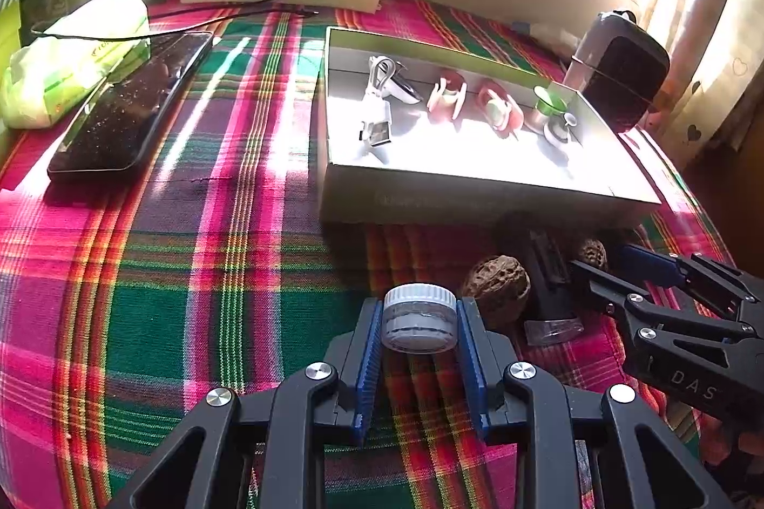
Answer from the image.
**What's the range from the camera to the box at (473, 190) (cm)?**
14.6 centimeters

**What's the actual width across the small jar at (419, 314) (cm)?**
2.6 centimeters

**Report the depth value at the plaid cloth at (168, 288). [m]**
0.104 meters

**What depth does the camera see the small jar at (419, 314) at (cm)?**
11.0 centimeters

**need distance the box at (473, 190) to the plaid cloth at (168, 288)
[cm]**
13.8 centimeters

